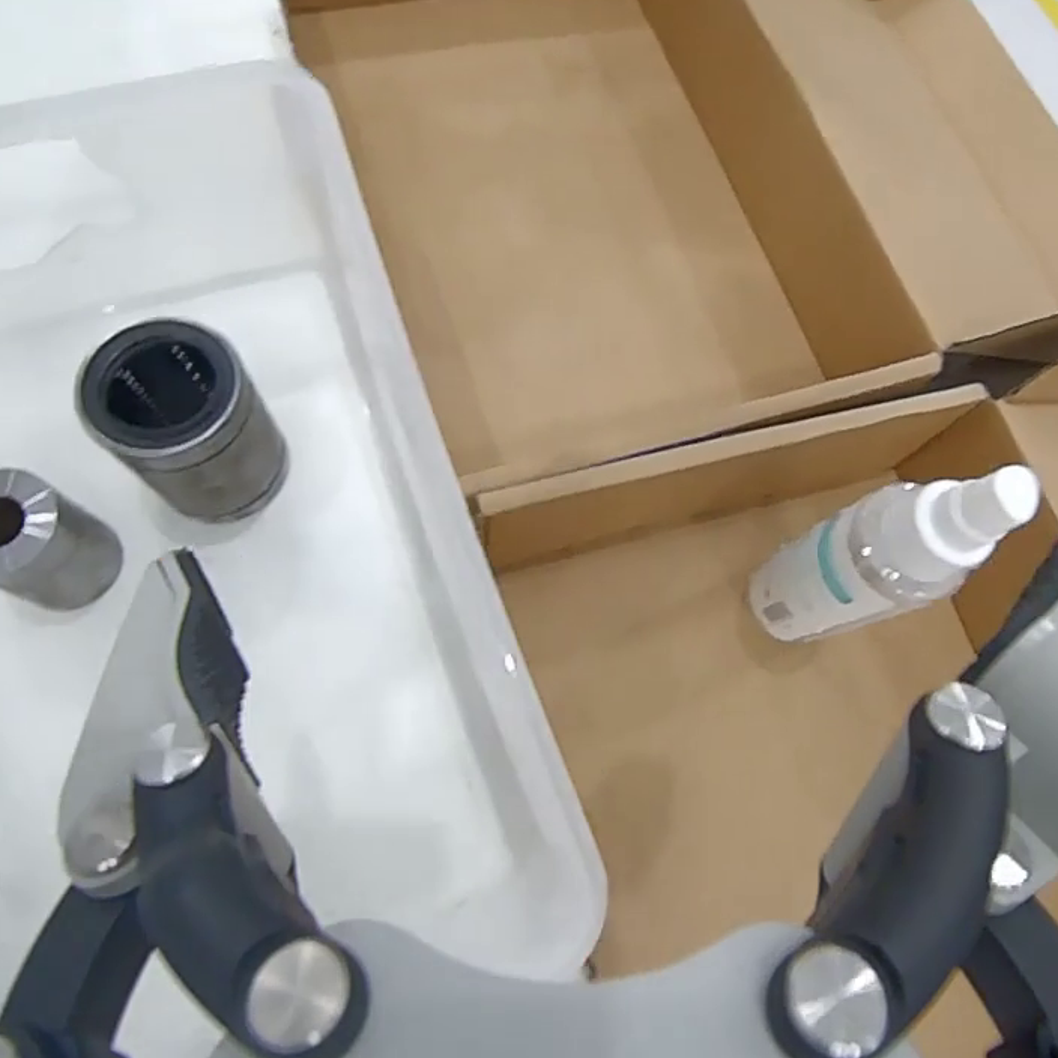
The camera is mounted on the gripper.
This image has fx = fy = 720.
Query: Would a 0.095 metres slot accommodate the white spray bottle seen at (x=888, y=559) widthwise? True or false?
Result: True.
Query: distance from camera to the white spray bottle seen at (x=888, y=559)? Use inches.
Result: Approximately 8.6 inches.
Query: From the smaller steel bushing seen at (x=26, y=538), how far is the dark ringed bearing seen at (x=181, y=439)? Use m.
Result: Approximately 0.060 metres.
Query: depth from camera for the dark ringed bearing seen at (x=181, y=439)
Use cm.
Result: Approximately 22.5 centimetres.
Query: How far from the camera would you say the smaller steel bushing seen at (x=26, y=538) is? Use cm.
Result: Approximately 22.6 centimetres.
